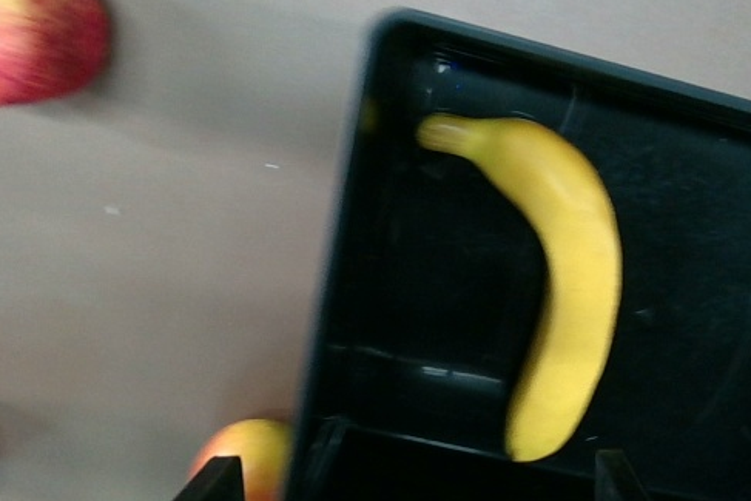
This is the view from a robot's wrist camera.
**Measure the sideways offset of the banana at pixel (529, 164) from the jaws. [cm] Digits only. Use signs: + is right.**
4.0

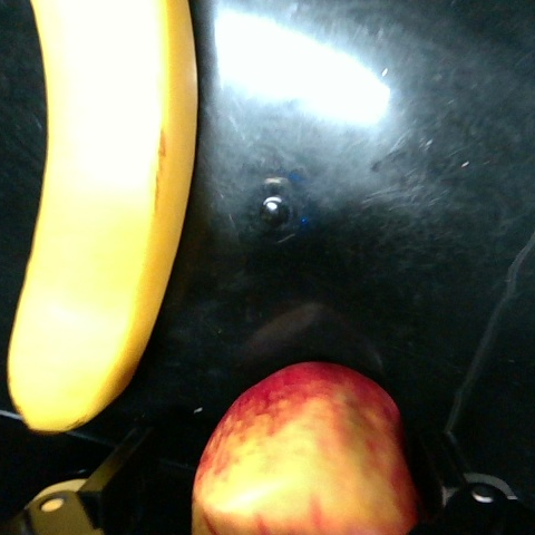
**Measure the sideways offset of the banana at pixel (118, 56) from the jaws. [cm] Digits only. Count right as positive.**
-3.6

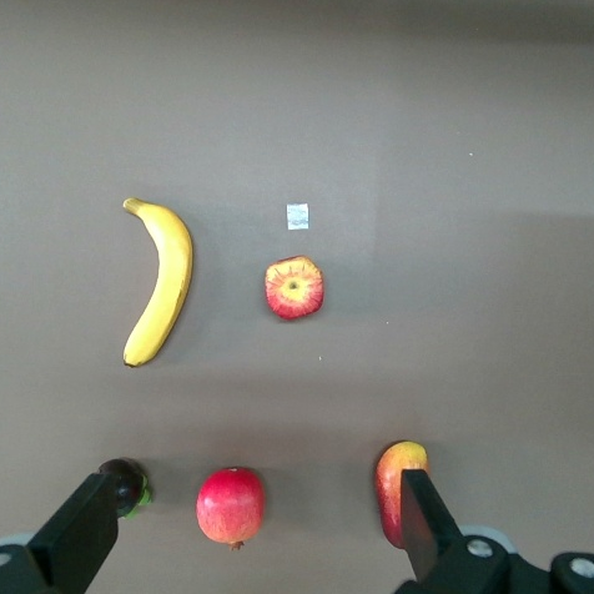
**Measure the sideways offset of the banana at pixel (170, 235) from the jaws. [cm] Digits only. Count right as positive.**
-12.5

